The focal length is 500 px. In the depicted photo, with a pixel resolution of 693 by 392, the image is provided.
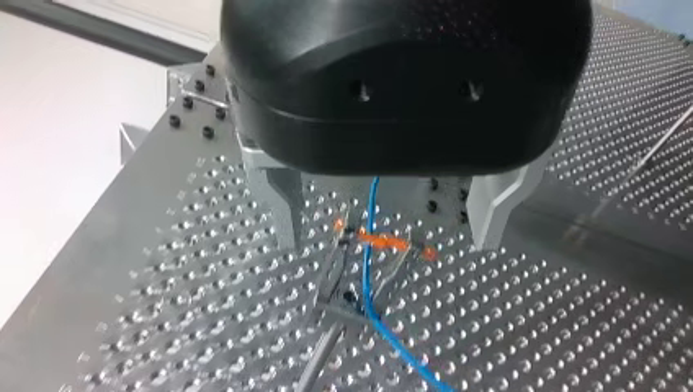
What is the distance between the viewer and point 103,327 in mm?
300

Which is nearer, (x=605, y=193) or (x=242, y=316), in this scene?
(x=242, y=316)

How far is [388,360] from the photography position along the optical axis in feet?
1.112

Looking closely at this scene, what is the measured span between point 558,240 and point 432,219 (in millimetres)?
130

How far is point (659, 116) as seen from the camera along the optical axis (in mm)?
739

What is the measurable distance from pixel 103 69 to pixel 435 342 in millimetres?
421

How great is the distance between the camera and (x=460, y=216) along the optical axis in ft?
1.515

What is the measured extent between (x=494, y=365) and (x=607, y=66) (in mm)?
652

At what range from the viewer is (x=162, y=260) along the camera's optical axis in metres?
0.341

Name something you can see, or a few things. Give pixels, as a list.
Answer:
- orange-marked clip (380,240)

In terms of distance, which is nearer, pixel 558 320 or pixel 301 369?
pixel 301 369

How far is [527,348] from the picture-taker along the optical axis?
14.93 inches

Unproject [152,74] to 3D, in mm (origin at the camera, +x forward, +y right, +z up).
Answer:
(533, -213, 147)

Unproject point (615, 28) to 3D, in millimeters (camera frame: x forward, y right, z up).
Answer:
(957, 506, 352)

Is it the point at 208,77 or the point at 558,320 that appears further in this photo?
the point at 208,77

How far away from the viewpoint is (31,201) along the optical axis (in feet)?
1.195

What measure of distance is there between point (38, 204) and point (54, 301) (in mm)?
99

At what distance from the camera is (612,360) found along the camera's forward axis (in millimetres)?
396
